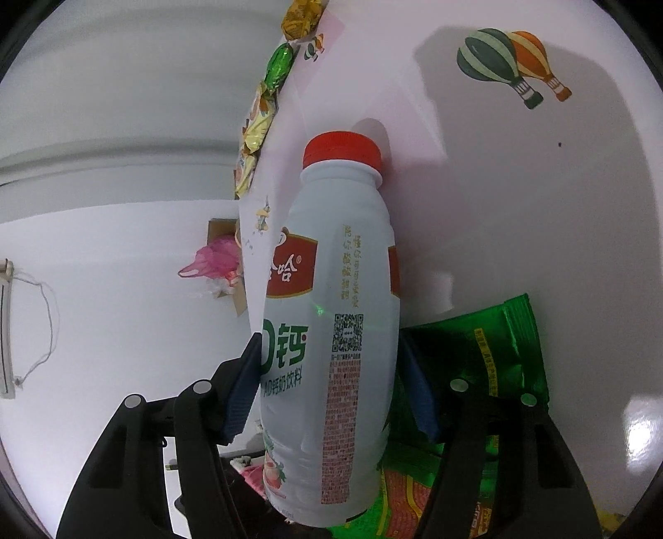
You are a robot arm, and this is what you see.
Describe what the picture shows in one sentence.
A black two-fingered gripper is positioned around a white bottle with a red cap on a pale surface, with shiny green packaging and wrapped sweets nearby.

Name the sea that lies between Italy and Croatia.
The Adriatic Sea lies between Italy and Croatia.

Could you estimate how far pixel (139, 261) is from the camera?
~1.255 m.

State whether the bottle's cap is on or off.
The bottle's cap is on.

Relative to the white bottle at (327, 332), how far back does pixel (210, 358) sit?
~1.353 m.

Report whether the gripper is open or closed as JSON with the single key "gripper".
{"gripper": "open"}

Could you estimate how far the pink plastic bag at (211, 261) is from the camera?
~1.243 m.

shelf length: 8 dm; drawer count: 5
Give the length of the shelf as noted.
8 dm

